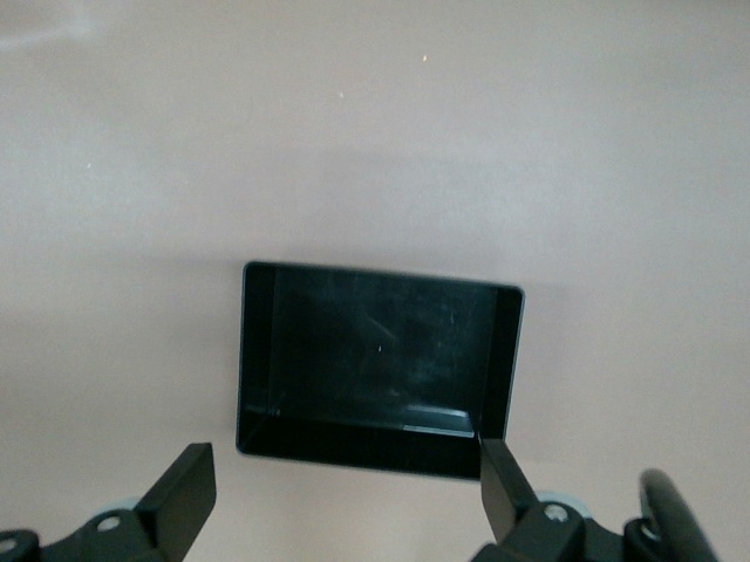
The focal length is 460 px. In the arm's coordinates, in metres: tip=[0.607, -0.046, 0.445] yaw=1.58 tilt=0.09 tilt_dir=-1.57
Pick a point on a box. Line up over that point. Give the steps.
Box: pixel (499, 363)
Going straight down, the gripper lands at: (397, 288)
Gap right in the picture ≈ 0.130 m
Gap up in the picture ≈ -0.092 m
Picture right, in the arm's axes = (cos(yaw), sin(yaw)) = (cos(1.58), sin(1.58)) = (-0.009, 1.000)
Picture up, in the arm's axes = (-sin(yaw), cos(yaw)) = (-1.000, -0.009)
Move = gap right × picture right + gap up × picture up = 0.130 × (-0.009, 1.000) + (-0.092) × (-1.000, -0.009) = (0.091, 0.131) m
Goal = tip + move = (0.607, -0.046) + (0.091, 0.131) = (0.698, 0.085) m
Length of the move = √(0.091² + 0.131²) = 0.160 m
Lined up before moving (within 0.02 m)? 0.160 ≥ 0.02, so no
